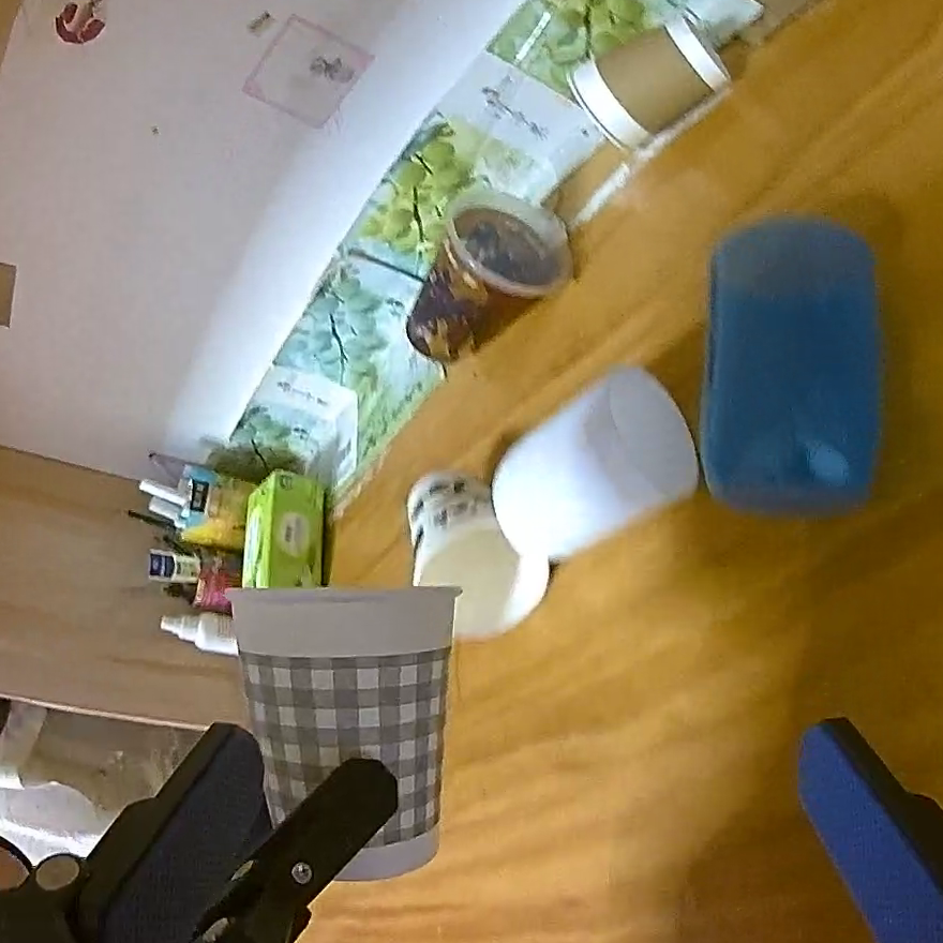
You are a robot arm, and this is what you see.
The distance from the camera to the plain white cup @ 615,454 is 0.259 meters.
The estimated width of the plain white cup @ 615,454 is 0.058 meters.
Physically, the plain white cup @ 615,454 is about 0.097 meters in length.
